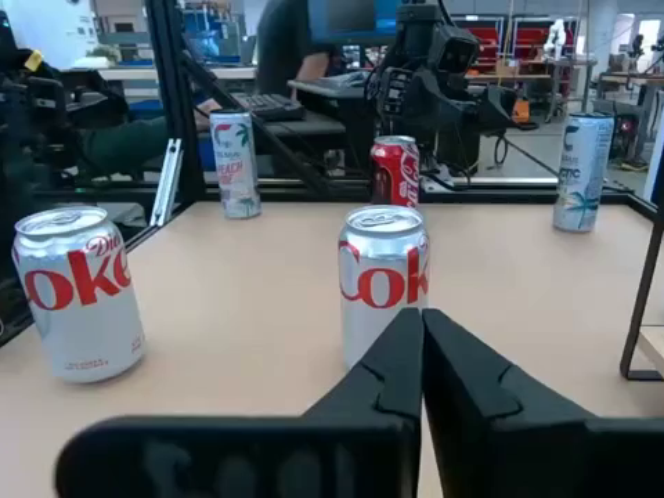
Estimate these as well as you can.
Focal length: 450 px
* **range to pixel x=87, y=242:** 31.9 cm.
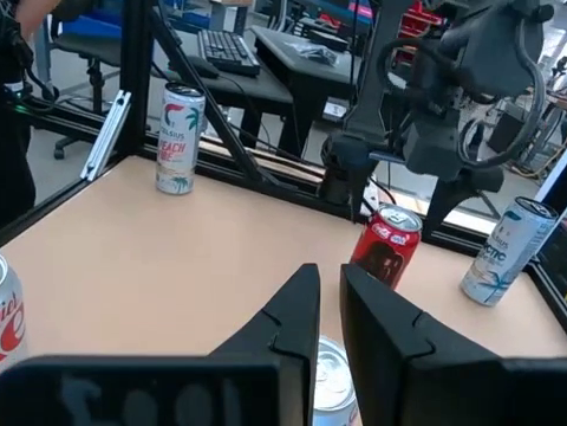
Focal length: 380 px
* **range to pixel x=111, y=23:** 266.5 cm.
